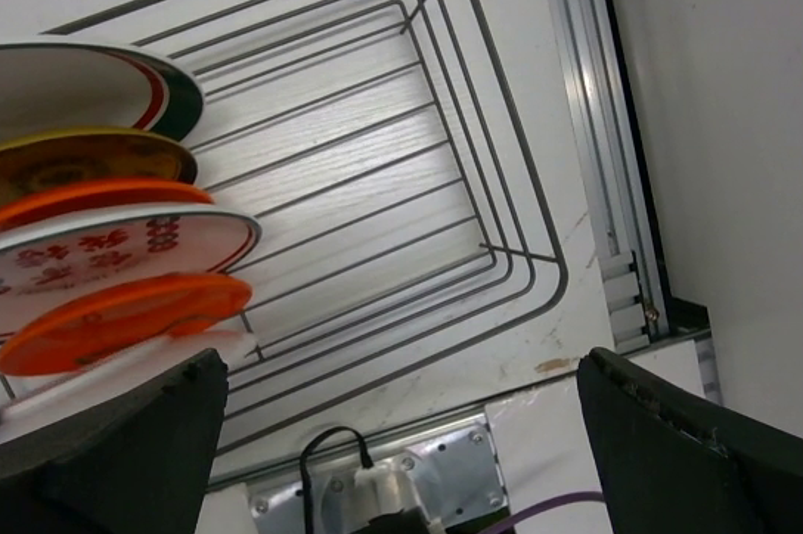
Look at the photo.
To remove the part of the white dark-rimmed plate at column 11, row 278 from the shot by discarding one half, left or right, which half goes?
Left
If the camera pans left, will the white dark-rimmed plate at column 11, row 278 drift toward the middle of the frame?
Yes
